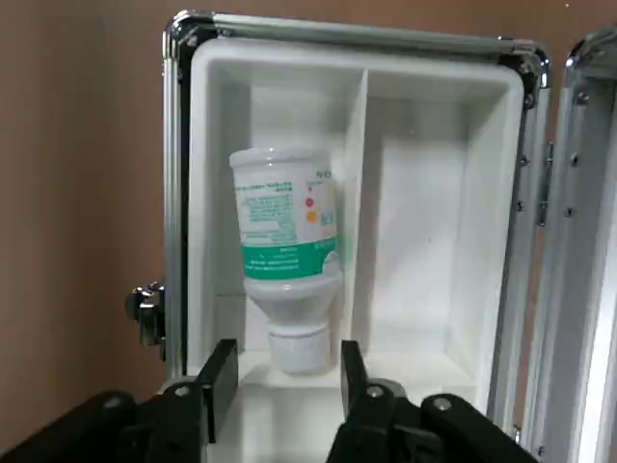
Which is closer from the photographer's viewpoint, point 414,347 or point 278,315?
point 278,315

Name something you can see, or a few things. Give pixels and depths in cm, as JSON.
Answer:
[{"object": "medical kit", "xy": [358, 58], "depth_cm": 15.3}, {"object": "hydrogen peroxide", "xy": [285, 253], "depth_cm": 15.3}]

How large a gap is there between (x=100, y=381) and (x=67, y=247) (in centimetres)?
10.2

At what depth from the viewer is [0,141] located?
0.819ft

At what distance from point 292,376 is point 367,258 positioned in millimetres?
72

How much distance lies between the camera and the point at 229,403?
0.137m

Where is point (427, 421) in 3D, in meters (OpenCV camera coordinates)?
(0.031, 0.049, 0.098)

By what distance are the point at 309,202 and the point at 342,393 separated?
0.244 feet

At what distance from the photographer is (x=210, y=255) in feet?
0.549

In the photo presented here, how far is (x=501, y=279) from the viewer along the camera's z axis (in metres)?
0.173

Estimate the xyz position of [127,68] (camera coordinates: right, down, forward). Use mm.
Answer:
(-123, -114, 251)

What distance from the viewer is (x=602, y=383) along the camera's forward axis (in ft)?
0.538

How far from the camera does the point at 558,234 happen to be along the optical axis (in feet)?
0.530

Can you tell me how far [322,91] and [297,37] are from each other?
0.032 metres

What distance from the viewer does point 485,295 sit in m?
0.176

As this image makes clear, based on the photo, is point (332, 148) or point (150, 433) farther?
point (332, 148)

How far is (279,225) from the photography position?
152mm

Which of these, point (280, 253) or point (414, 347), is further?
point (414, 347)
